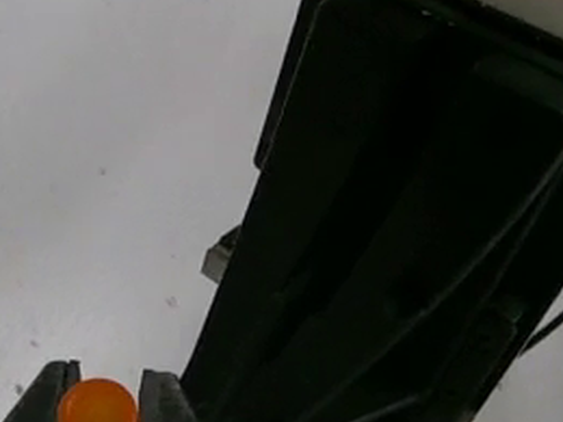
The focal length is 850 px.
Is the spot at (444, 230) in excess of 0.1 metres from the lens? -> yes
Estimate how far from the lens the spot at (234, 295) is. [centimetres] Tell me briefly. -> The range from the camera to the spot at (234, 295) is 16.8 centimetres.
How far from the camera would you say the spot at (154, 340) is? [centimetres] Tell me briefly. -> The spot at (154, 340) sits 46.6 centimetres from the camera.
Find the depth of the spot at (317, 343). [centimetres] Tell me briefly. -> The z-distance from the camera to the spot at (317, 343) is 16.3 centimetres.
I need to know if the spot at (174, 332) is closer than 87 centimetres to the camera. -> yes
